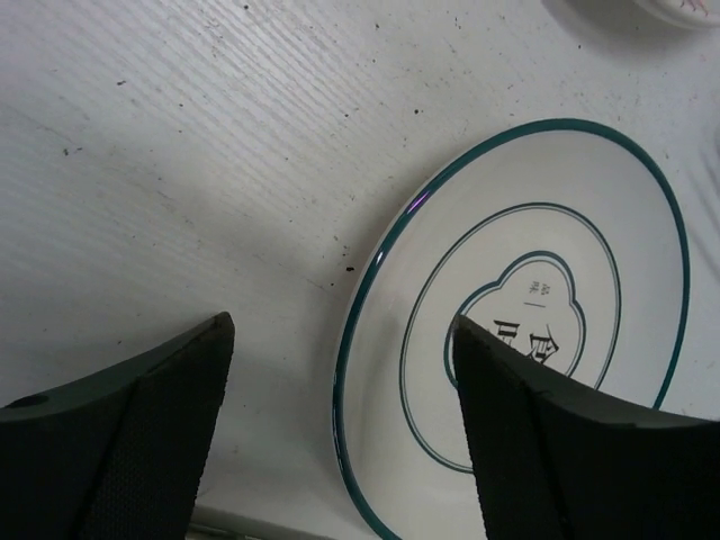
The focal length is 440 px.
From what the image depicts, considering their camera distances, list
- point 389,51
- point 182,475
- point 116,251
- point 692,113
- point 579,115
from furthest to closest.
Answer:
point 692,113, point 579,115, point 389,51, point 116,251, point 182,475

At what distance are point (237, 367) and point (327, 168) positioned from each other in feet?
0.25

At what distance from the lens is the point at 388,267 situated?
172 millimetres

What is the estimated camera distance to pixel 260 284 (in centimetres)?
15.3

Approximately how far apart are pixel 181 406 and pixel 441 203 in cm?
12.0

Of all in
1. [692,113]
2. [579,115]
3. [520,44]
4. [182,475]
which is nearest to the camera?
[182,475]

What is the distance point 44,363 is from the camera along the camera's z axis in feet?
0.43

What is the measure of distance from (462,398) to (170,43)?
5.39 inches

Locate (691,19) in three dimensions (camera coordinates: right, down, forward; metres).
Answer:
(0.135, -0.105, 0.178)

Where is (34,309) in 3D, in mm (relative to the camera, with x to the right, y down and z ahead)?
(-94, 10, 126)

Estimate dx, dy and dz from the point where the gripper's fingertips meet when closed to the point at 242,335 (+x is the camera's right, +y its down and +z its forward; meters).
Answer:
(-0.035, 0.004, 0.004)

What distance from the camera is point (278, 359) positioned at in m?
0.16

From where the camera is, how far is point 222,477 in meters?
0.16

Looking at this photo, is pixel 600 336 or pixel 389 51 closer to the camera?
pixel 389 51

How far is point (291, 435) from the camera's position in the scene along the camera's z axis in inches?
6.71

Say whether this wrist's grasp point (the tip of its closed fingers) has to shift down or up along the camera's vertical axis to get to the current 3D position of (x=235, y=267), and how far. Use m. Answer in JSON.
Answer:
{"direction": "up", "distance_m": 0.020}

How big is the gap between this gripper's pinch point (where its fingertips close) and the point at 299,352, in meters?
0.03

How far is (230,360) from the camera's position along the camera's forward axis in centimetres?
14.7

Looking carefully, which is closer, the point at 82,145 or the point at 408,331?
the point at 82,145

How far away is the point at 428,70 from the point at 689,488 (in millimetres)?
153

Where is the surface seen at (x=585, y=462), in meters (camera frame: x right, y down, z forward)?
(0.032, 0.027, 0.062)

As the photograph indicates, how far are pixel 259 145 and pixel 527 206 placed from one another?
12.0cm

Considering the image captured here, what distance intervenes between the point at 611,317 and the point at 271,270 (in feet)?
0.63

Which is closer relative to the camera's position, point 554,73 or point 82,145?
point 82,145

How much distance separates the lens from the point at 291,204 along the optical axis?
15.1cm

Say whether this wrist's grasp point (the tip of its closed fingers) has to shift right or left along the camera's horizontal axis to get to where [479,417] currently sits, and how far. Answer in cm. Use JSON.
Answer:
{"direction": "right", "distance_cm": 3.8}

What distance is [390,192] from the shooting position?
0.546 ft
